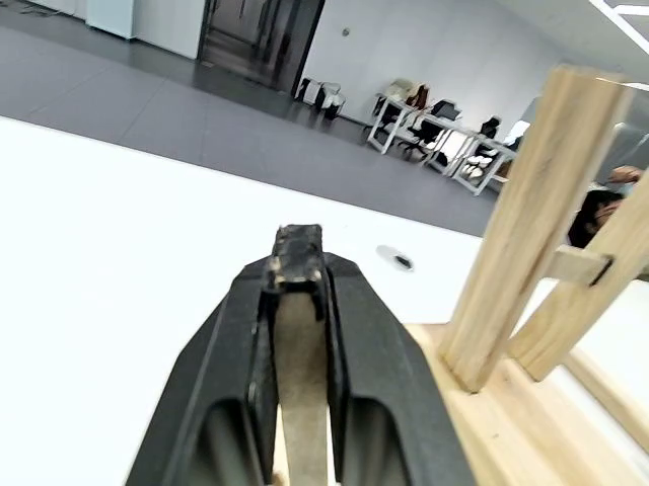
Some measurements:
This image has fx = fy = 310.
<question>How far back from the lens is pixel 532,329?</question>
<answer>317 millimetres.</answer>
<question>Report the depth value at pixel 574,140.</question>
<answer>165 millimetres.</answer>
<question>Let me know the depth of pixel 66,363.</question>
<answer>170 millimetres.</answer>
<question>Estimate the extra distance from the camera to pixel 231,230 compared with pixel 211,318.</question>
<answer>268 millimetres.</answer>
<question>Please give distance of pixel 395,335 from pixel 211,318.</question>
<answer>39 millimetres.</answer>
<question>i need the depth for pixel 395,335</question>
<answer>61 millimetres.</answer>
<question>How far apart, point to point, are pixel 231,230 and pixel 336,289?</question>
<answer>283 millimetres.</answer>
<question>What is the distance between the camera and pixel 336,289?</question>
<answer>73 millimetres.</answer>
